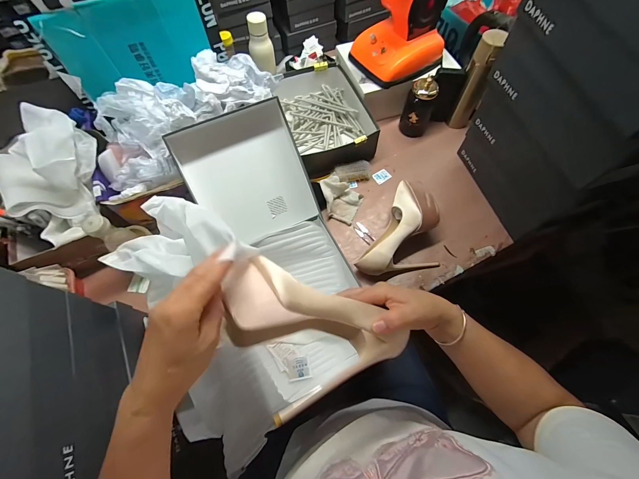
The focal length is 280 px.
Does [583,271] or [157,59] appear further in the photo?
[583,271]

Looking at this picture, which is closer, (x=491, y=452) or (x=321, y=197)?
(x=491, y=452)

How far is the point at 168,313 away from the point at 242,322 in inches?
2.90

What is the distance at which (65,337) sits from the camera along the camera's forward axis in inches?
15.06

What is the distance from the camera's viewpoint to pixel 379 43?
0.728 m

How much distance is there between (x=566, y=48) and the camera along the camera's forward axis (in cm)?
40.3

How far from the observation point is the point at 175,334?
23.8 centimetres

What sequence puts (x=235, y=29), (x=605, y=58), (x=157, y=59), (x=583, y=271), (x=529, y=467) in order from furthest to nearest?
1. (x=235, y=29)
2. (x=583, y=271)
3. (x=157, y=59)
4. (x=605, y=58)
5. (x=529, y=467)

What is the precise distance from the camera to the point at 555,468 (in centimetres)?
24.2

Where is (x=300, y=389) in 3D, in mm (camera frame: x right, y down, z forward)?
(-37, 292, 548)

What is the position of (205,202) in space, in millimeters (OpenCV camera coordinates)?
(-260, -86, 644)

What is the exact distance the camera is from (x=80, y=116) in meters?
0.665

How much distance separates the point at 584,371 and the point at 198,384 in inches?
44.46

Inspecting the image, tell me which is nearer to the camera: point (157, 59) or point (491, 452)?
point (491, 452)

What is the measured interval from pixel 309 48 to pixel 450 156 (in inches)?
22.15

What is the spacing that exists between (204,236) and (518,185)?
63.9 centimetres

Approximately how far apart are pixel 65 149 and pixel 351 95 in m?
0.715

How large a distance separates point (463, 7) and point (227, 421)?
1162 mm

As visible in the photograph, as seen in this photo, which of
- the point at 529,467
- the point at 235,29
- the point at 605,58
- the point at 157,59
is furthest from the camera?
the point at 235,29

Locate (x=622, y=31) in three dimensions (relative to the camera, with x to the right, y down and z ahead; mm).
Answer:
(339, -232, 314)

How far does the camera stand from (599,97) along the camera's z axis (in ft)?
1.210

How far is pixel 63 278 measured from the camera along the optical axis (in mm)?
594

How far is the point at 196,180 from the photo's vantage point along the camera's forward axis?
630mm
